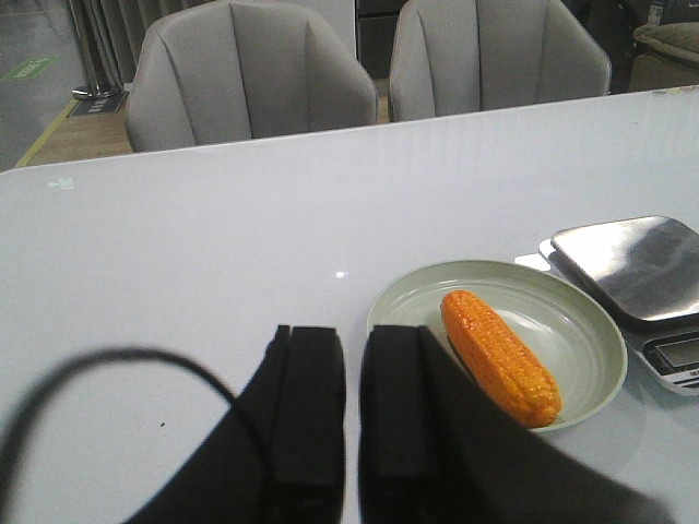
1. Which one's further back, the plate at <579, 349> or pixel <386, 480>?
The plate at <579, 349>.
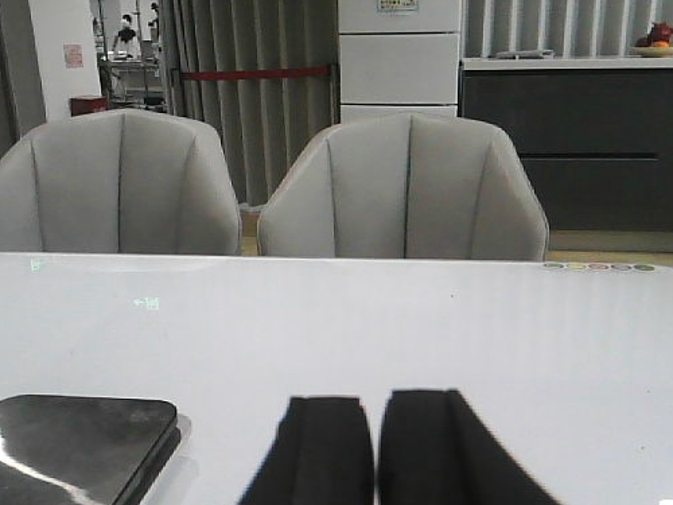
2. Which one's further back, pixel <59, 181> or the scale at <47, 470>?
Pixel <59, 181>.
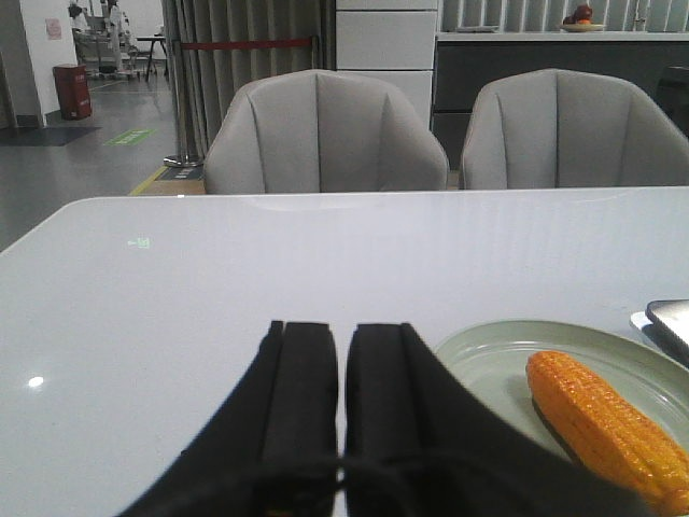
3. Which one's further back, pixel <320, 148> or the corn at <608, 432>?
Pixel <320, 148>.
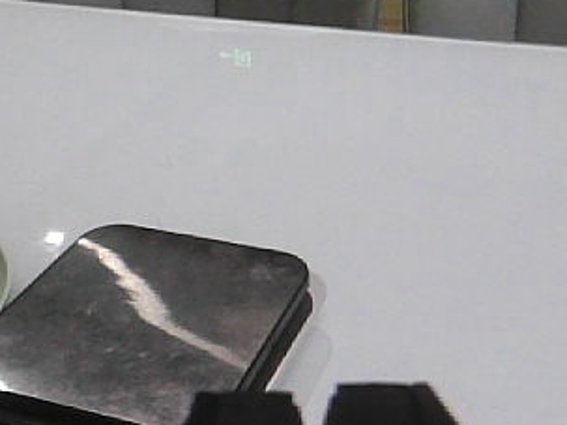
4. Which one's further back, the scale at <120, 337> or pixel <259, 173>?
Pixel <259, 173>.
